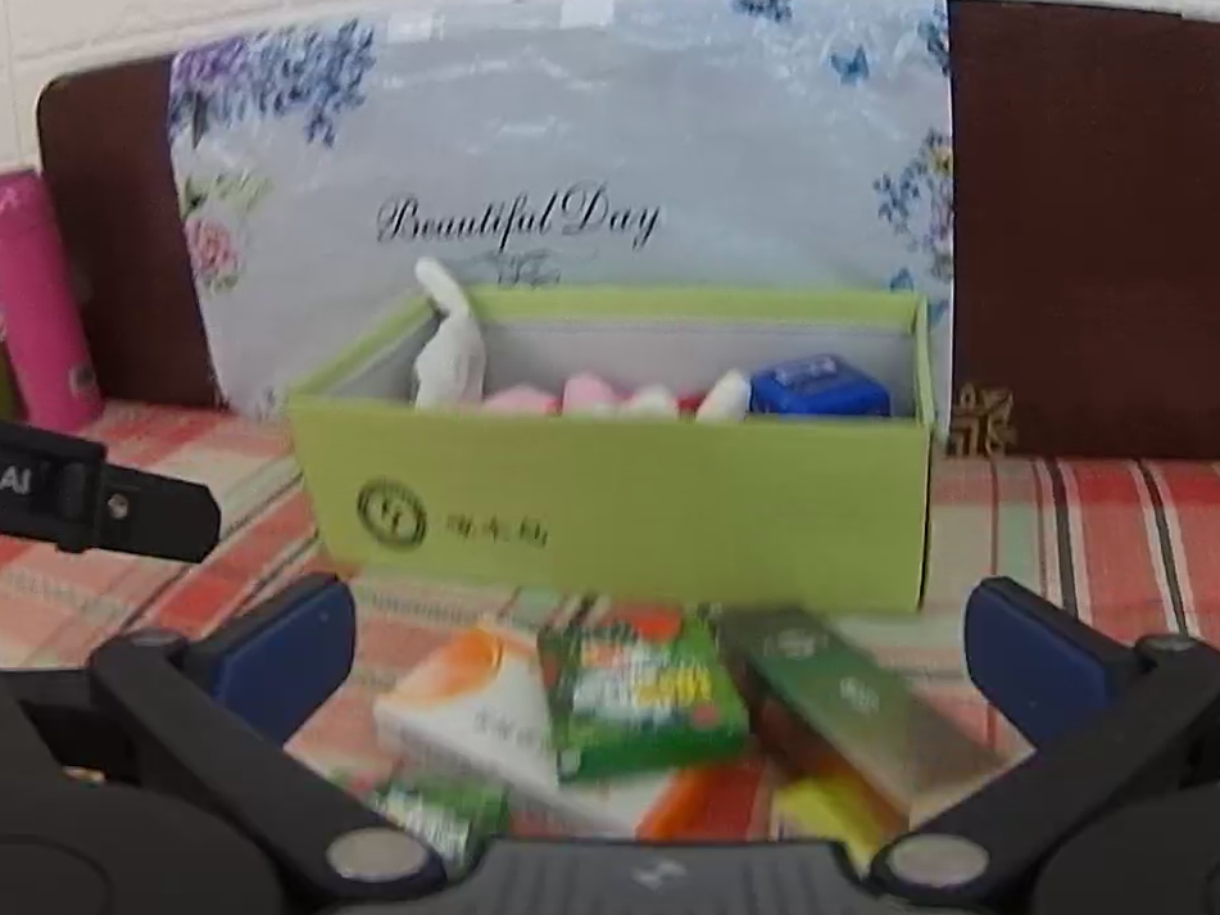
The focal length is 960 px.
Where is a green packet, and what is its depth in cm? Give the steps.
Location: (642, 696)
Opposite edges: (547, 703), (730, 677)
Span in pixels = √((730 − 547)² + (703 − 677)²) = 185 px
True span ≈ 6.0 cm
Distance from the camera = focal length × true span ÷ span in pixels = 960 × 6.0 ÷ 185 = 31.1 cm
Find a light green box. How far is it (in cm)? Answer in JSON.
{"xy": [763, 511], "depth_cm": 36.5}
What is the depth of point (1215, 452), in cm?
46.9
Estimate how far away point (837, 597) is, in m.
0.373
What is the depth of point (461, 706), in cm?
31.2
